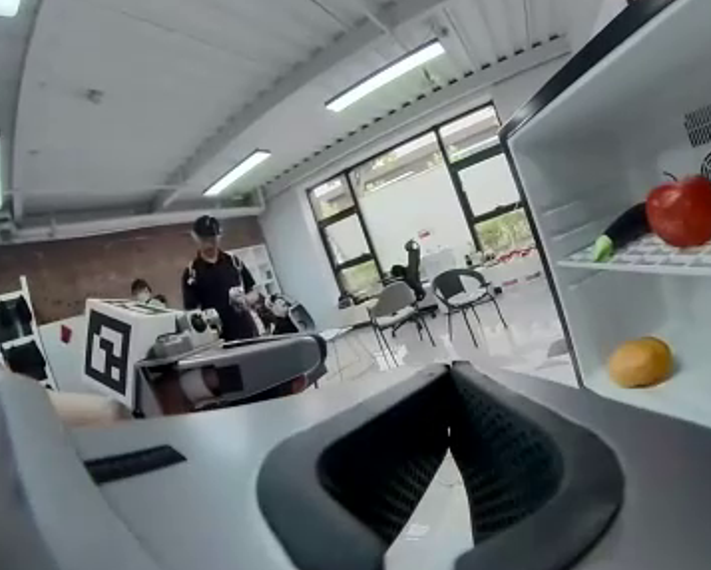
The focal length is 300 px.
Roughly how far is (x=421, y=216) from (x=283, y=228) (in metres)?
2.108

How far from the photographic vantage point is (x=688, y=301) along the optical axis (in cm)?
30.1

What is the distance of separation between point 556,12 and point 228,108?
3547 millimetres

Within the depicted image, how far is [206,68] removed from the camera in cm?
201.4

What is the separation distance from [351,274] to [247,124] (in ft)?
7.759

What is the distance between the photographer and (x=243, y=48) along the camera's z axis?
1.901m

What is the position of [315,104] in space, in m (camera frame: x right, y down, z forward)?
(-0.520, -1.867, 2.924)

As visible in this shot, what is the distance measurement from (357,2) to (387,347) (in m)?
3.073

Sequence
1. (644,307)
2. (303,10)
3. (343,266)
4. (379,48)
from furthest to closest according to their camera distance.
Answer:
(343,266)
(379,48)
(303,10)
(644,307)

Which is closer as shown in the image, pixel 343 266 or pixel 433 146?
pixel 433 146

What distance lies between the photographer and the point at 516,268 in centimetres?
305.9

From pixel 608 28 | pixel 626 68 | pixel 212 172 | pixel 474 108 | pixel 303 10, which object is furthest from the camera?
pixel 212 172

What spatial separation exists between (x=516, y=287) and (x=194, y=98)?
3.769 m

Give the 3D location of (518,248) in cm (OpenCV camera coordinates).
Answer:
(186.8, -37.5, 313.0)

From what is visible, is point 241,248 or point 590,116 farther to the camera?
point 241,248

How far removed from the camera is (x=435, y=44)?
5.868ft

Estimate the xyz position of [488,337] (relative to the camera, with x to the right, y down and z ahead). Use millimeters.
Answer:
(1152, 512, 2547)

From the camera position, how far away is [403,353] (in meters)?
3.019

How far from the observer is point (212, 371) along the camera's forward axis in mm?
224

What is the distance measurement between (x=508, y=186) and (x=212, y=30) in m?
3.226

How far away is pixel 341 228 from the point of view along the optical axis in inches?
168.29

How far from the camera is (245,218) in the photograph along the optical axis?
4677 millimetres
